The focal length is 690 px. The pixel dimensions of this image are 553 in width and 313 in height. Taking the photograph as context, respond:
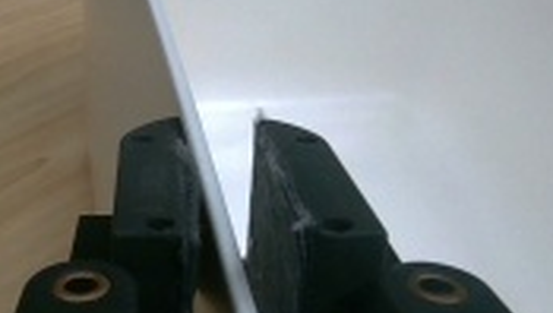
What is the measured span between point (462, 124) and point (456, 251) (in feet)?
0.205

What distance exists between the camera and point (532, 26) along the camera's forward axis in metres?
0.285

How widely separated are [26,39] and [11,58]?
1.9 centimetres

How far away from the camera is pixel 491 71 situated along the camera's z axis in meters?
0.302

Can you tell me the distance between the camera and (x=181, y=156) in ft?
0.307

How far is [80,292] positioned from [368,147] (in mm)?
250

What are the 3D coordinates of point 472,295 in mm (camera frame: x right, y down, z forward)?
(19, 14, 74)

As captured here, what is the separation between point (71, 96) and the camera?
0.320 m

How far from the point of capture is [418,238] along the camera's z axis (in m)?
0.277

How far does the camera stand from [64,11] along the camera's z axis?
0.371 m

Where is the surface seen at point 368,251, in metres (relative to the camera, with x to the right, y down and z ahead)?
(0.009, 0.010, 0.076)

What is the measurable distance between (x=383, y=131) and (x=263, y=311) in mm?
236

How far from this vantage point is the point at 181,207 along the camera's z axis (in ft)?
0.268

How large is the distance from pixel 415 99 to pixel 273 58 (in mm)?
68

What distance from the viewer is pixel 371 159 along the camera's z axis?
30.4 centimetres

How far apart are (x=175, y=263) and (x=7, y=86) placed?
27.3 cm

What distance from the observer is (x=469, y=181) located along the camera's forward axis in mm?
300

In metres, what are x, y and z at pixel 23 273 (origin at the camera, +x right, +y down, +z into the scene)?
(-0.093, 0.043, 0.242)
